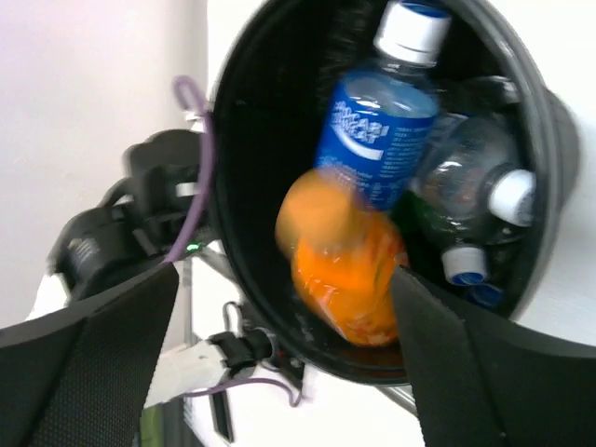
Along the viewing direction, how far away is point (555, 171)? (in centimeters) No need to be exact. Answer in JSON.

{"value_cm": 15}

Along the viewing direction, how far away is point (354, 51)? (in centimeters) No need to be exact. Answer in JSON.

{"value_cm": 24}

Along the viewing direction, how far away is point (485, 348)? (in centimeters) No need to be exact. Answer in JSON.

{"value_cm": 7}

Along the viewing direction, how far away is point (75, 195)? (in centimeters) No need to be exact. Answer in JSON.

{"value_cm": 69}

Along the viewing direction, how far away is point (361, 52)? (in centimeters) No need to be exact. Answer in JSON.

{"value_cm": 24}

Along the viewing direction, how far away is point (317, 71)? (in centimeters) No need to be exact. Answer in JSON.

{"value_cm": 25}

